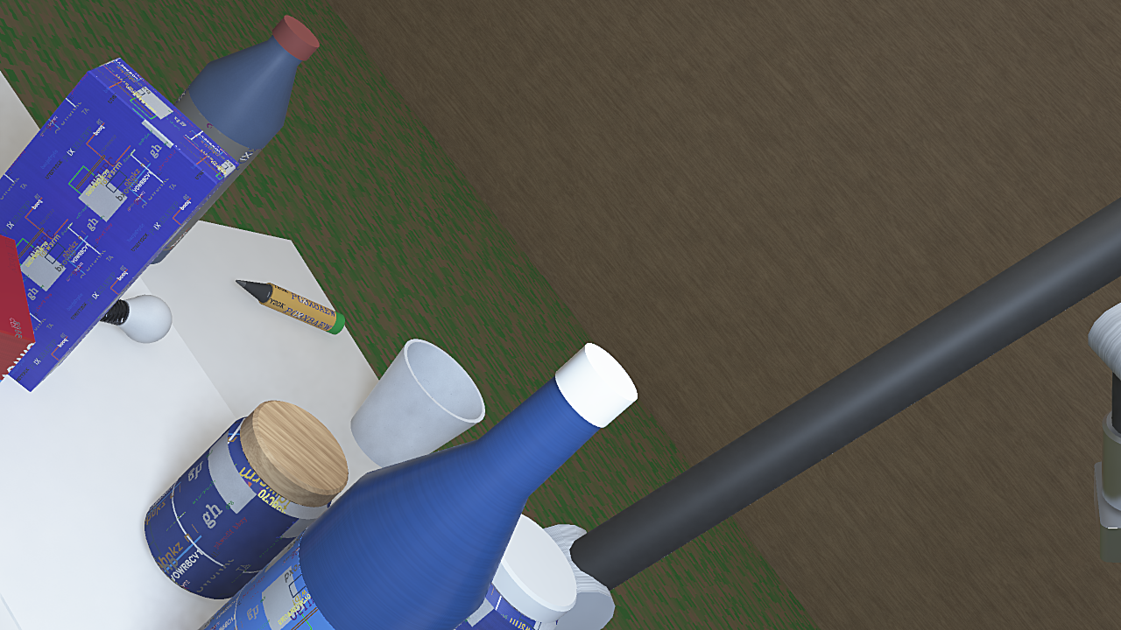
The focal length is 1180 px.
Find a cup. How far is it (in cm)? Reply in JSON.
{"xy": [411, 411], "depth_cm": 87.8}
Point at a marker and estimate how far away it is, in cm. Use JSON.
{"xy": [295, 306], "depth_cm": 95.2}
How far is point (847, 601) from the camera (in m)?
3.616
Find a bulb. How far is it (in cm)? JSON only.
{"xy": [141, 318], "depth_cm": 76.4}
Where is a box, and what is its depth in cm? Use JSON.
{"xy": [100, 204], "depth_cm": 63.0}
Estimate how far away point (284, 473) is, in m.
0.624
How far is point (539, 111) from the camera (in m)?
4.025
